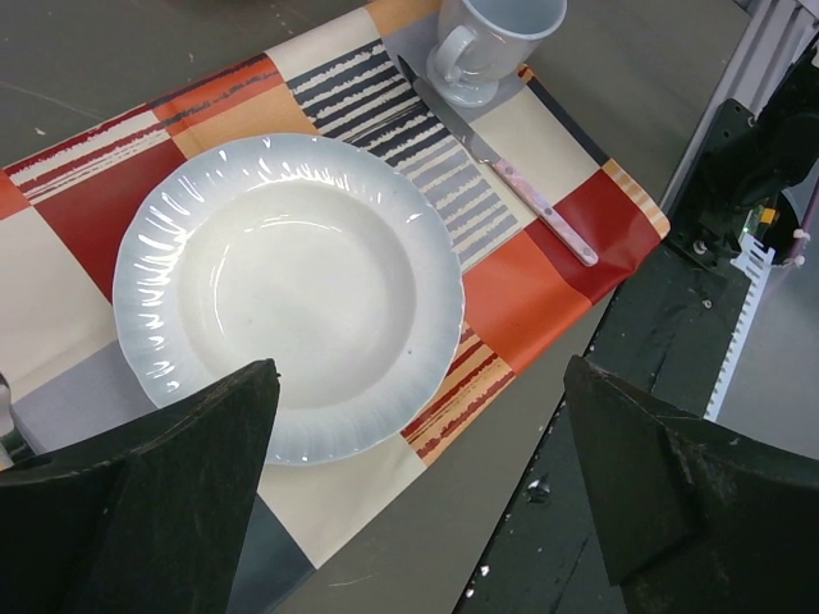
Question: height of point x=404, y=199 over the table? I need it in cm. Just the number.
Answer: 3.8

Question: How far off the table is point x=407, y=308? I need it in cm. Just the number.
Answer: 2.7

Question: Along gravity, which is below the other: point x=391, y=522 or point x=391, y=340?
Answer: point x=391, y=522

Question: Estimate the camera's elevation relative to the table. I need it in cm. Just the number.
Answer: 34.1

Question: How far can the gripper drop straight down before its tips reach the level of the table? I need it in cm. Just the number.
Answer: 19.8

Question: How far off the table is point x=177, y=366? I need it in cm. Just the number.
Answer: 3.3

